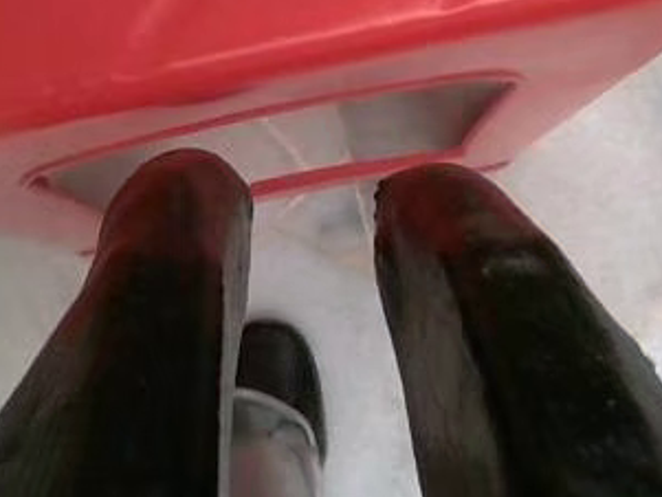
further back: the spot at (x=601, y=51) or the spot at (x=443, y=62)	the spot at (x=601, y=51)
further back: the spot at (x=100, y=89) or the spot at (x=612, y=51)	the spot at (x=612, y=51)
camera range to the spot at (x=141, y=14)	8 inches
